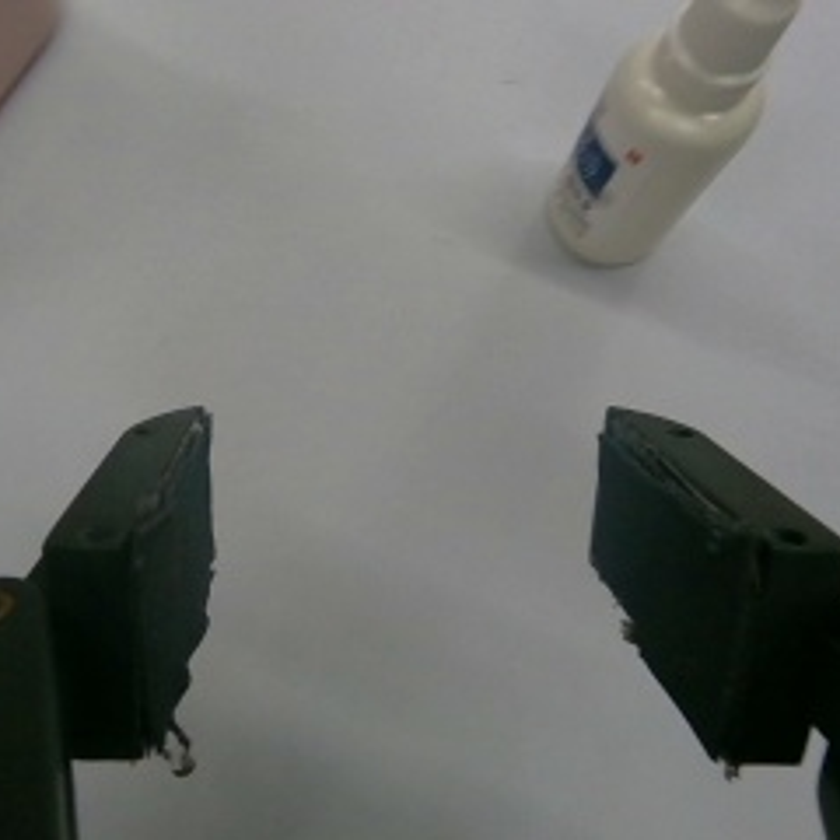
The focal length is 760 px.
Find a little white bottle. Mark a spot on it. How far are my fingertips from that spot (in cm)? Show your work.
Where the fingertips would meet: pixel (398, 463), depth ~ 11.2 cm
Little white bottle: pixel (652, 148), depth ~ 15.3 cm
Ahead = object depth - fingertip depth = 15.3 - 11.2 = 4.1 cm
Right of the fingertips ~ 5.5 cm
Down from the fingertips ~ -6.1 cm
Total distance = sqrt(ahead**2 + right**2 + down**2) = sqrt(4.1**2 + 5.5**2 + (-6.1)**2) = 9.2 cm
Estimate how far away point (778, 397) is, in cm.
18.8
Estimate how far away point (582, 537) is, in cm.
17.8
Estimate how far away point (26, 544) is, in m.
0.173
